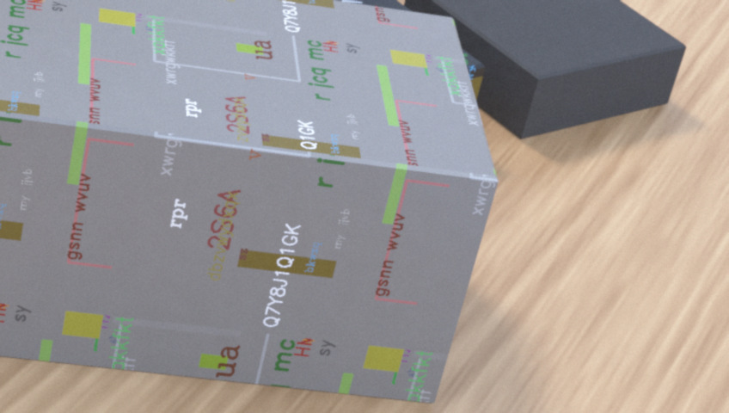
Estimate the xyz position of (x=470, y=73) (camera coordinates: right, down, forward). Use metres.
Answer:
(0.029, -0.036, 0.570)

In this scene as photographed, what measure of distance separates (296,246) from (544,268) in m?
0.108

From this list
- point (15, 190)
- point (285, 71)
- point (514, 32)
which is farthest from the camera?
point (514, 32)

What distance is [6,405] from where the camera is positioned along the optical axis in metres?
0.448

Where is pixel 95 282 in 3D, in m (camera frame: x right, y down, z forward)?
(-0.058, 0.016, 0.453)

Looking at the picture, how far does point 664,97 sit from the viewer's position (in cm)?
62.9

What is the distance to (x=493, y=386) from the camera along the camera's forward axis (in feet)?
1.614

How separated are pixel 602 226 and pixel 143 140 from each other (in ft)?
0.562

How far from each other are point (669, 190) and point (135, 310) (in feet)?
0.626

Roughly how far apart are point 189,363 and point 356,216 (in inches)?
2.08

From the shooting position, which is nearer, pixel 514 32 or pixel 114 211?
pixel 114 211

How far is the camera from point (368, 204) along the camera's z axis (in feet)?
1.471

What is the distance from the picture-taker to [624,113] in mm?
620

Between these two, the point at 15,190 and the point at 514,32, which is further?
the point at 514,32

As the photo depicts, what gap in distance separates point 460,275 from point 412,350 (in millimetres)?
23

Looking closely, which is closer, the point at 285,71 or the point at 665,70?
the point at 285,71

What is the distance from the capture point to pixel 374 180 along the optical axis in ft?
1.460

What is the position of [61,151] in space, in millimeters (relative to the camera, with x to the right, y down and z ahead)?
(-63, -11, 434)

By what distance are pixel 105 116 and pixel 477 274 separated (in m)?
0.132

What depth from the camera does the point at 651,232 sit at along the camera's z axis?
1.860 ft

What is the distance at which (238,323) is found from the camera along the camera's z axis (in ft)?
1.517

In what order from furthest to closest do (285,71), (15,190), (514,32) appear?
1. (514,32)
2. (285,71)
3. (15,190)

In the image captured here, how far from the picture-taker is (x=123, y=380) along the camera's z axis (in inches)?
18.28
